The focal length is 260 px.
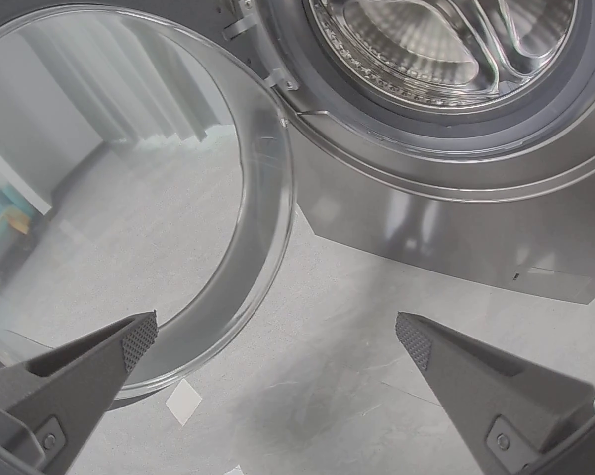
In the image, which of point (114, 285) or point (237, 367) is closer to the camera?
point (237, 367)

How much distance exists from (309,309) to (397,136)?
0.407m

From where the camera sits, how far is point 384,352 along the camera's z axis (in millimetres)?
459

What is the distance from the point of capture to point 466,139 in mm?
240

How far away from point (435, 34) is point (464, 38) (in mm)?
53

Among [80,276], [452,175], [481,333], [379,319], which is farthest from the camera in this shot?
[80,276]

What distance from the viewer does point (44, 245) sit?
4.714ft

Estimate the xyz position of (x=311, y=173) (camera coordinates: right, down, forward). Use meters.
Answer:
(0.025, -0.107, 0.431)

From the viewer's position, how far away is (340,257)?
61.6 centimetres

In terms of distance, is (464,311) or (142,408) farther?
(142,408)

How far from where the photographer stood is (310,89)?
0.283 m

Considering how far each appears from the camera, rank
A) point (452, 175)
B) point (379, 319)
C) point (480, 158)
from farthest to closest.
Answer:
point (379, 319) > point (452, 175) > point (480, 158)

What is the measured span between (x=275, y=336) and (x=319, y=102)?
1.549 feet

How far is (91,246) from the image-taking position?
1.122 meters

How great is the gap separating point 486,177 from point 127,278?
1073 mm

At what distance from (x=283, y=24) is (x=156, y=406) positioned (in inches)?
31.56

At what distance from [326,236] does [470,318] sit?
1.119ft

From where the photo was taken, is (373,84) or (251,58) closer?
(251,58)

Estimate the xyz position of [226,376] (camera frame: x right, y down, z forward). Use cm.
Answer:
(-14.9, 31.4, 54.1)

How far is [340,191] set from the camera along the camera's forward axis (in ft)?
1.400

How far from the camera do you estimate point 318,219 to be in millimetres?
554

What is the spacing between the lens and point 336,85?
285mm

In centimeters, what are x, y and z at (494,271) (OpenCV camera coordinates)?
(32.1, 6.8, 37.6)
